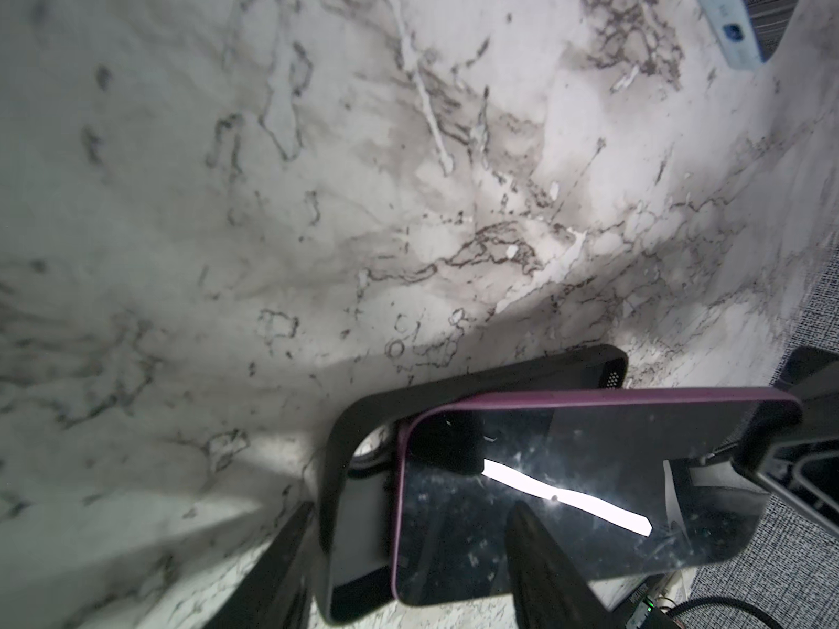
Prompt: How far away is the purple phone from the hand's fingertips (inches)?
Response: About 2.8 inches.

Prompt: Q: in the gripper frame, how should the end effector translate to align with the marble (inches)?
Response: Left 1.2 inches, then up 3.0 inches.

